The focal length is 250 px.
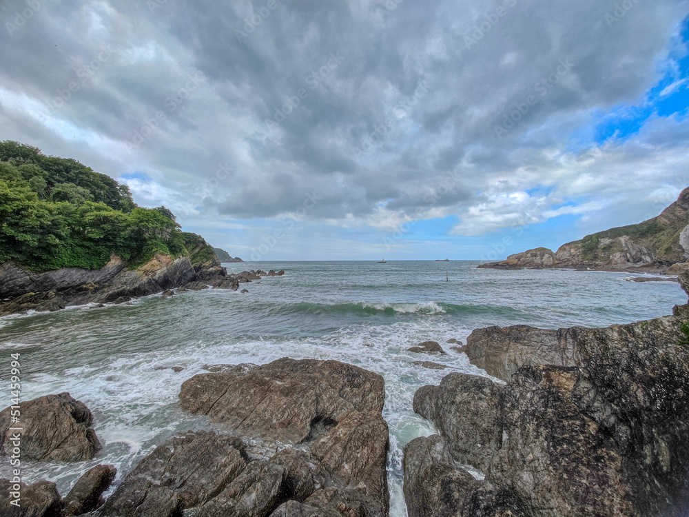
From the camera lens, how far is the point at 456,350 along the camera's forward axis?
1262 cm

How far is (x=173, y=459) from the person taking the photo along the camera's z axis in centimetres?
517

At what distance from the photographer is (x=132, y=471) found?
4992mm

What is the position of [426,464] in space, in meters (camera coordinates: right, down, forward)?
(1.70, 4.25, 5.18)

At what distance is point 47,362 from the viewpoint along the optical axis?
11078mm

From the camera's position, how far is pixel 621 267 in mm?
69875

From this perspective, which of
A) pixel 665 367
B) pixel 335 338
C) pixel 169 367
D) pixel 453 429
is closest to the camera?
pixel 665 367

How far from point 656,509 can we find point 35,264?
36.3 metres

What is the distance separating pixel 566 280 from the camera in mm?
47188

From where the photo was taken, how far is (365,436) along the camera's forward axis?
5797 millimetres

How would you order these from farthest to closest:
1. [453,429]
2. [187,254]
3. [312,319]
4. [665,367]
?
[187,254], [312,319], [453,429], [665,367]

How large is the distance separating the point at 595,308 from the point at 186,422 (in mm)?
29522

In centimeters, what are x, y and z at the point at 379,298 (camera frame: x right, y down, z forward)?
(410, 458, 2895)

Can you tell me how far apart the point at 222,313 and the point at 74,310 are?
12.5m

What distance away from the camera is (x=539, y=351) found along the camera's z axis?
9.29 m

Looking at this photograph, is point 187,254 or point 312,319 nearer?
point 312,319

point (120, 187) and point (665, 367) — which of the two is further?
point (120, 187)

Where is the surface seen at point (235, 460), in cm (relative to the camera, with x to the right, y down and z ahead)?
(-220, 407, 505)

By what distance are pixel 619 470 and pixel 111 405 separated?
1209 cm

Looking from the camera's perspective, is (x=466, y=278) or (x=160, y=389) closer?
(x=160, y=389)

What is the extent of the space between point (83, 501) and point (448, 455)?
6962 mm

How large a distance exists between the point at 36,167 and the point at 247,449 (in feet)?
155

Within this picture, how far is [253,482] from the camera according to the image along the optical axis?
4309 millimetres
